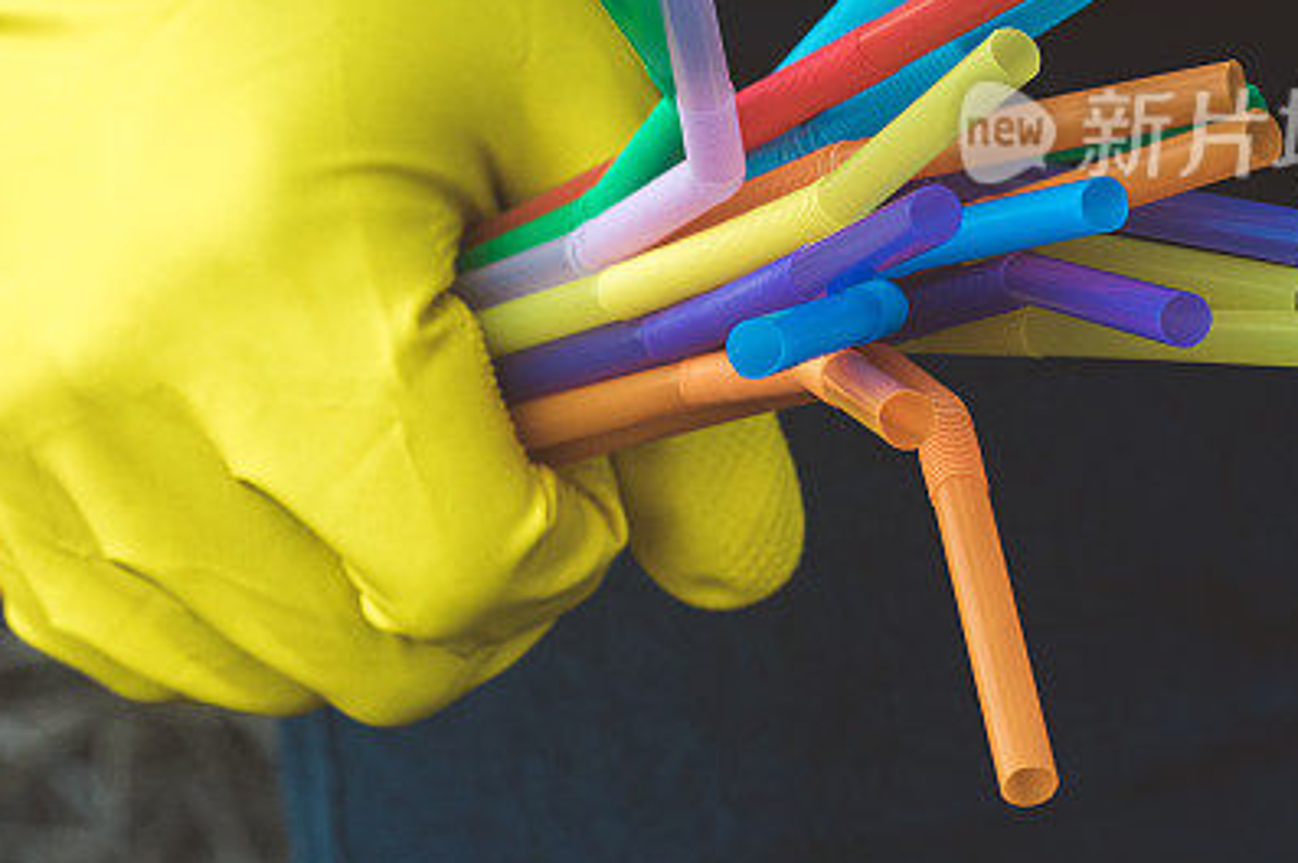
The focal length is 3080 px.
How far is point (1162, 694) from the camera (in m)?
0.447
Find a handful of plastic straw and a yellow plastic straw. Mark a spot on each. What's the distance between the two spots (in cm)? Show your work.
Handful of plastic straw: pixel (887, 227), depth ≈ 33.0 cm
Yellow plastic straw: pixel (773, 220), depth ≈ 34.4 cm
Difference in the image plane ≈ 1.1 cm
Depth difference = 34.4 - 33.0 = 1.4 cm
Distance = √(difference in the image plane² + depth difference²) = √(1.1² + 1.4²) = 1.8 cm
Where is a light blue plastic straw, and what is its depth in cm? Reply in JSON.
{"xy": [1051, 4], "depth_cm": 35.6}
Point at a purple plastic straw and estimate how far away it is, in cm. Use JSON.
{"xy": [730, 299], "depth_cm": 35.1}
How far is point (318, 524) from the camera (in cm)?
38.6
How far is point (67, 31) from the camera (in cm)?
40.5
